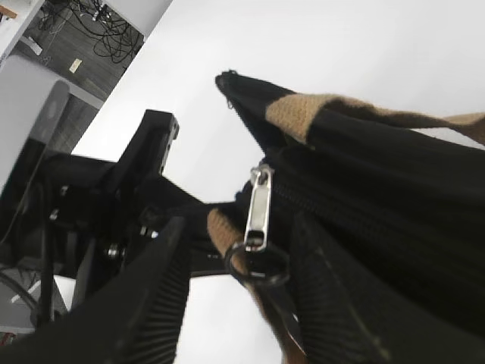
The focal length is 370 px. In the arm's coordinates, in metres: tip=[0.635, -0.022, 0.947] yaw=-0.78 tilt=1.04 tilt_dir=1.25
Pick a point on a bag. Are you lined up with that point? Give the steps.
Bag: pixel (352, 240)
Spot straight below the gripper: (396, 298)
Offset right in the picture: about 0.035 m (measured parallel to the ground, though from here the point appears left of the landing spot)
Offset up in the picture: about -0.002 m
Picture right, in the arm's axes = (cos(yaw), sin(yaw)) = (cos(-0.78), sin(-0.78)) = (0.711, -0.703)
Picture up, in the arm's axes = (-sin(yaw), cos(yaw)) = (0.703, 0.711)
Move = offset right * picture right + offset up * picture up = 0.035 * (0.711, -0.703) + (-0.002) * (0.703, 0.711) = (0.023, -0.026) m
Goal = tip + move = (0.635, -0.022) + (0.023, -0.026) = (0.658, -0.048) m
Length of the move = sqrt(0.023^2 + (-0.026)^2) = 0.035 m
Lined up (within 0.02 m)? 0.035 >= 0.02, so no
